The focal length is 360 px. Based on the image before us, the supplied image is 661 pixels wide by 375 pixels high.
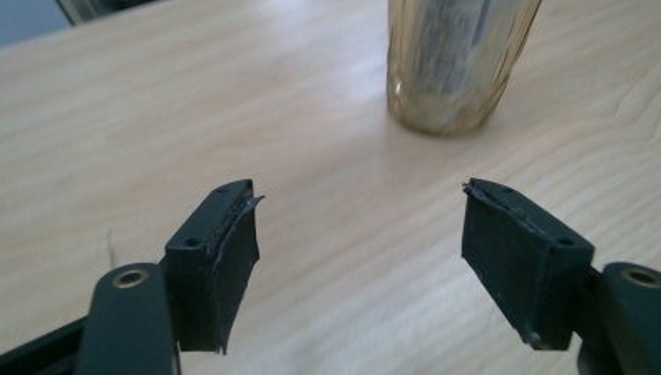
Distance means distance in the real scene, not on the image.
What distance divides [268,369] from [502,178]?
16.0cm

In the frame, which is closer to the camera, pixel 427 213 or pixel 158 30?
pixel 427 213

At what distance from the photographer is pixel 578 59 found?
0.273 meters

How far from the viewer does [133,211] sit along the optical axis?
0.208m

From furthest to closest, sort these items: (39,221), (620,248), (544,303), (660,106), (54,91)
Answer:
(54,91)
(660,106)
(39,221)
(620,248)
(544,303)

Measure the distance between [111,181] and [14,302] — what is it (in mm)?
79

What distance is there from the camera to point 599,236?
185mm

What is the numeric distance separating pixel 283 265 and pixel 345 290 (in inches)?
1.33

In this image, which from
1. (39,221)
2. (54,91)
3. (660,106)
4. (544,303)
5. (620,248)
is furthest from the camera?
(54,91)

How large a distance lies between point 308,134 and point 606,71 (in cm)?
22.0

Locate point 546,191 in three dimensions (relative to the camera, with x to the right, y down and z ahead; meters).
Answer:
(0.120, 0.002, 0.203)

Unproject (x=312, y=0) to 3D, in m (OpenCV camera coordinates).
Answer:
(-0.018, -0.180, 0.348)

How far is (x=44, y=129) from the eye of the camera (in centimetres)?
25.6

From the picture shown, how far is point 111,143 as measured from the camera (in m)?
0.244

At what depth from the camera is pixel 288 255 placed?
0.613 ft

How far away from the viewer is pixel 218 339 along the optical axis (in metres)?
0.075

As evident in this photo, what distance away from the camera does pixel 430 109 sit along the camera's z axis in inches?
8.95

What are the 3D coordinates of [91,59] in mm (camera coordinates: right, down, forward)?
(-208, -111, 308)

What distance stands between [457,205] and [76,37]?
0.367 m

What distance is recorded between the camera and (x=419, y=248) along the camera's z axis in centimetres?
18.6

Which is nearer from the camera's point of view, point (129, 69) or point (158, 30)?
point (129, 69)

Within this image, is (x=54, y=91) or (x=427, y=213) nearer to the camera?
(x=427, y=213)

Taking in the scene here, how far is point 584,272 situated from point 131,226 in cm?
20.8
